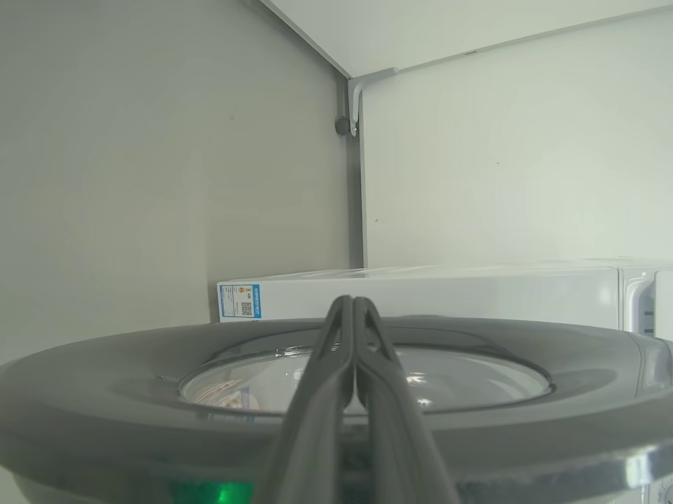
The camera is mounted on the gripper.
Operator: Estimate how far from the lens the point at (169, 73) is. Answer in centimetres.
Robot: 64.5 centimetres
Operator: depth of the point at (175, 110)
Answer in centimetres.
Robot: 64.9 centimetres
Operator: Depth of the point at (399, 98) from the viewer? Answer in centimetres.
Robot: 102.7 centimetres
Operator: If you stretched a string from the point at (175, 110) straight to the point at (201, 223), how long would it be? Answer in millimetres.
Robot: 210 millimetres
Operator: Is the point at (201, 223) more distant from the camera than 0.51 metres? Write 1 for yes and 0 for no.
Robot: 1
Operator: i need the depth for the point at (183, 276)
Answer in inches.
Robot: 24.7 inches
